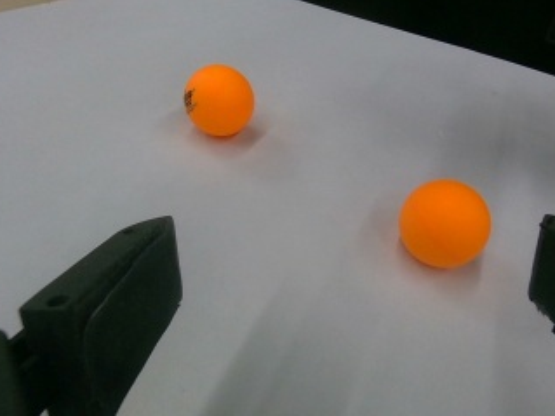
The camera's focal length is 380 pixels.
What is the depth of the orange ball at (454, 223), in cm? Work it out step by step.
True span: about 3.7 cm
Endpoints: (399, 223), (489, 223)
Span in the image = 489 - 399 = 90 px
Depth = focal length * true span / span in the image = 380 * 3.7 / 90 = 15.6 cm
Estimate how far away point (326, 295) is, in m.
0.16
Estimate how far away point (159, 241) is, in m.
0.08
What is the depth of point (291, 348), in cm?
13.9
